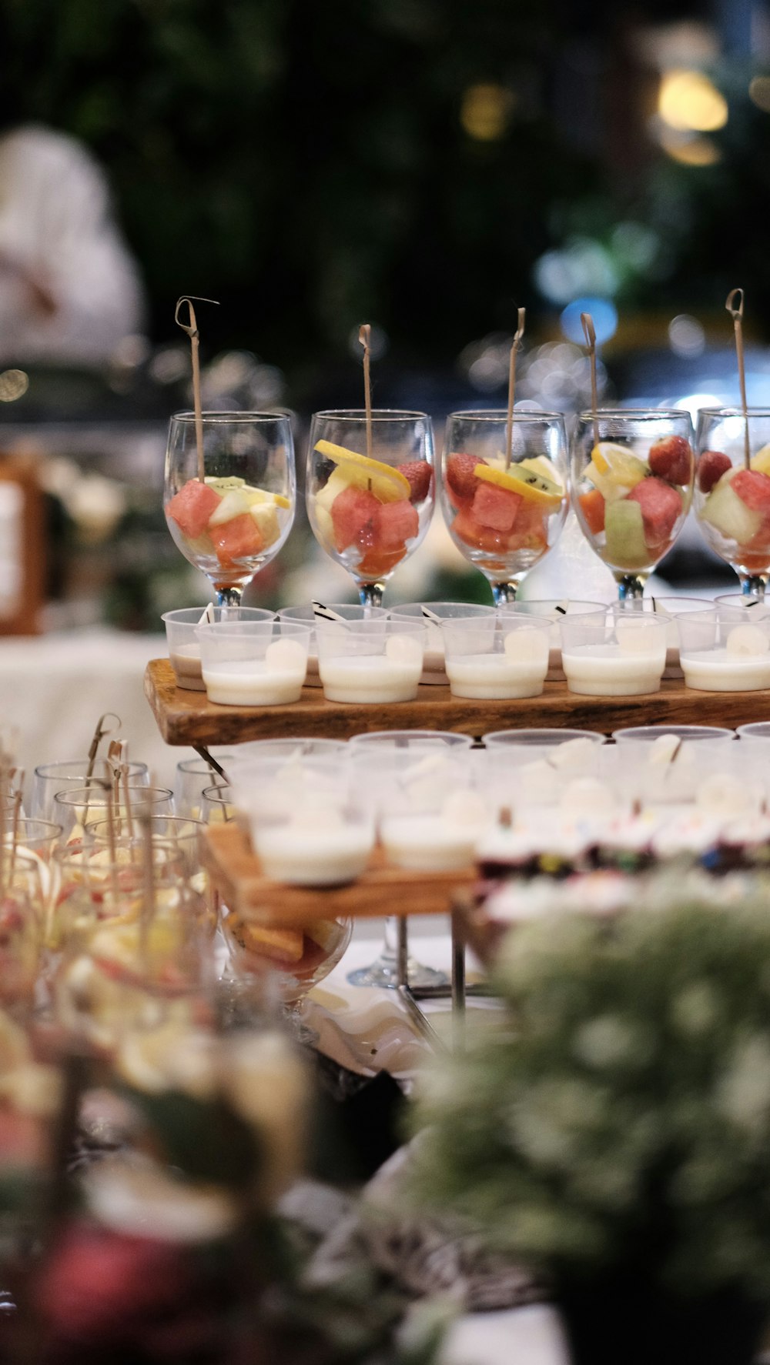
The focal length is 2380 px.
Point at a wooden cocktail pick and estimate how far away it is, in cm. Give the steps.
Location: (195, 370)
Endpoints: (190, 294), (202, 482)
Apparent size = sqrt((202 - 190)^2 + (482 - 294)^2) = 188 px
True size: about 10.3 cm
Depth = focal length * true size / apparent size = 2380 * 10.3 / 188 = 130.4 cm
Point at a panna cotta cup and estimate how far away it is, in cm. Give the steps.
Location: (306, 819)
Endpoints: (250, 766), (360, 872)
Apparent size = sqrt((360 - 250)^2 + (872 - 766)^2) = 153 px
True size: about 7.1 cm
Depth = focal length * true size / apparent size = 2380 * 7.1 / 153 = 110.4 cm
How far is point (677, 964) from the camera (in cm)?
94.5
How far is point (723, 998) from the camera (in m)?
0.941
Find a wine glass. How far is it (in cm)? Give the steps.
Location: (370, 492)
Endpoints: (369, 605), (376, 408)
Apparent size = sqrt((376 - 369)^2 + (605 - 408)^2) = 197 px
True size: about 11.0 cm
Depth = focal length * true size / apparent size = 2380 * 11.0 / 197 = 132.9 cm
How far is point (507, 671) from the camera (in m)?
1.252
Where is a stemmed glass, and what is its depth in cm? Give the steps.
Location: (229, 495)
Endpoints: (225, 605), (234, 412)
Apparent size = sqrt((234 - 225)^2 + (605 - 412)^2) = 193 px
True size: about 10.7 cm
Depth = focal length * true size / apparent size = 2380 * 10.7 / 193 = 131.9 cm
